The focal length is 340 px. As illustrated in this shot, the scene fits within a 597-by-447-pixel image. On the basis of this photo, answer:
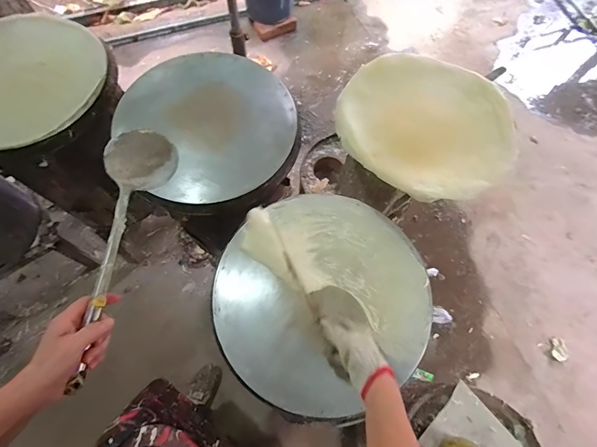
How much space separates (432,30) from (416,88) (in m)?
1.755

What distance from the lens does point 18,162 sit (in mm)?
751

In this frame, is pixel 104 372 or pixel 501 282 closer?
pixel 104 372

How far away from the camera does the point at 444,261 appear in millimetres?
1537

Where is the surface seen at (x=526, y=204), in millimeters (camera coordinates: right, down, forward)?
(1119, -92, 1661)

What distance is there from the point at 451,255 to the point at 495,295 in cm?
24.5

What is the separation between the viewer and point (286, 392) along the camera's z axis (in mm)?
564

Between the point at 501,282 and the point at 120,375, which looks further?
the point at 501,282

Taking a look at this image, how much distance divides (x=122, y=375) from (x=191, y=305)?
0.341 m

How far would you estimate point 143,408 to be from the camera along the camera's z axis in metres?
0.637

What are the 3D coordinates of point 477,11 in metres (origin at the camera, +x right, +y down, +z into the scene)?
(1.152, -1.372, 2.185)

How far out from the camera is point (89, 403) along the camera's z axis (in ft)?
3.950

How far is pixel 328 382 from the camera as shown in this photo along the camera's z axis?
57.2 cm

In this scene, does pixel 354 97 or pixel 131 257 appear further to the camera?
pixel 131 257

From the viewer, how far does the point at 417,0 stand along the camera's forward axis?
2.161 metres

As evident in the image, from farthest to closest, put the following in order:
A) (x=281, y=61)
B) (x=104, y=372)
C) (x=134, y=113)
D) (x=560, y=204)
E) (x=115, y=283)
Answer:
(x=281, y=61)
(x=560, y=204)
(x=115, y=283)
(x=104, y=372)
(x=134, y=113)

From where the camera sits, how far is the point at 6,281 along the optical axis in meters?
1.425

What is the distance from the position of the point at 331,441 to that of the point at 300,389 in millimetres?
799

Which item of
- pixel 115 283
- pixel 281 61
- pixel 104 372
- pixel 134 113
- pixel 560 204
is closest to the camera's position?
pixel 134 113

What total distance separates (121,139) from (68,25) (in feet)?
2.174

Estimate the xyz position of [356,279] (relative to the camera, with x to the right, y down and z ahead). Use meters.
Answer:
(0.106, 0.103, 0.625)

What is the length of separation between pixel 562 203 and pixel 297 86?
58.65 inches

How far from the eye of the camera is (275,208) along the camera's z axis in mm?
675
